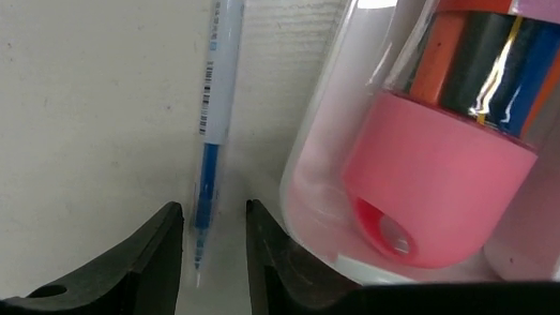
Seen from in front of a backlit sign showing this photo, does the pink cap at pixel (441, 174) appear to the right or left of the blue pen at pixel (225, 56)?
right
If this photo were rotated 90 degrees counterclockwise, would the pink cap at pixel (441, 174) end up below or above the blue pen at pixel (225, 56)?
above
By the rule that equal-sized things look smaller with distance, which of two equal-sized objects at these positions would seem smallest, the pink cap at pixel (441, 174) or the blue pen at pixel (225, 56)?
the blue pen
